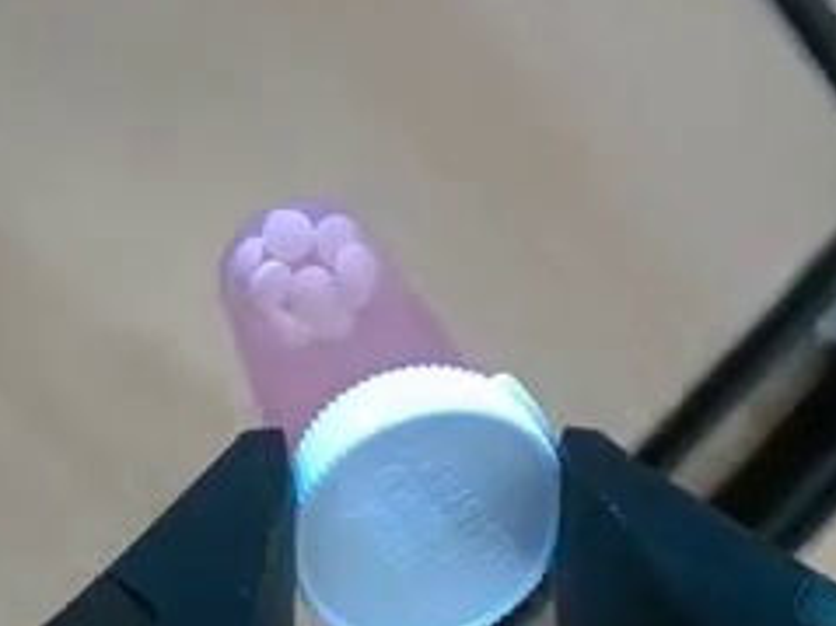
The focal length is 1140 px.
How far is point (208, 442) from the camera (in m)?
0.215
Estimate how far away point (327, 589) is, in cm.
10.1
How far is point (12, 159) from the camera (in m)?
0.187
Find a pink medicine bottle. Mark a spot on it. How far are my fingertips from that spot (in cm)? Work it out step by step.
Where the fingertips would meet: at (457, 505), depth: about 10.9 cm
Pink medicine bottle: at (421, 431), depth: about 9.7 cm
Ahead = object depth - fingertip depth = 9.7 - 10.9 = -1.2 cm
Right of the fingertips: about -0.4 cm
Down from the fingertips: about -0.8 cm
Total distance = sqrt(ahead^2 + right^2 + down^2) = sqrt((-1.2)^2 + (-0.4)^2 + (-0.8)^2) = 1.5 cm
